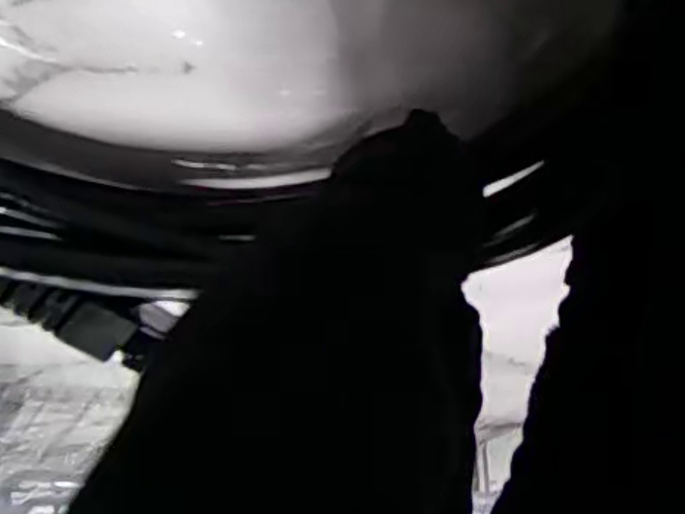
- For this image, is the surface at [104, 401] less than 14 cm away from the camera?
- No.
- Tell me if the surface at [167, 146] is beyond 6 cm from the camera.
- Yes.
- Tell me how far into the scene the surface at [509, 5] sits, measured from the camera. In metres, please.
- 0.097 m.
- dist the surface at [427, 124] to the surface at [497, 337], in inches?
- 4.7 in.
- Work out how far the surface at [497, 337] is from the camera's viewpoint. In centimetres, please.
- 21.3 cm.
